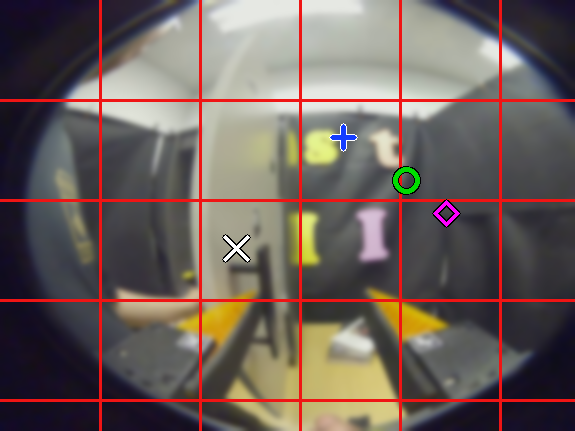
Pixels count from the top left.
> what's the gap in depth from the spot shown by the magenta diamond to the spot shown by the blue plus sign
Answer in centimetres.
24 centimeters
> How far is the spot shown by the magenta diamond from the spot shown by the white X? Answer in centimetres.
106 centimeters
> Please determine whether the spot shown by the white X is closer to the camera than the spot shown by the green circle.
Yes
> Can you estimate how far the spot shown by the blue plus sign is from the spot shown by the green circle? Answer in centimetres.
46 centimeters
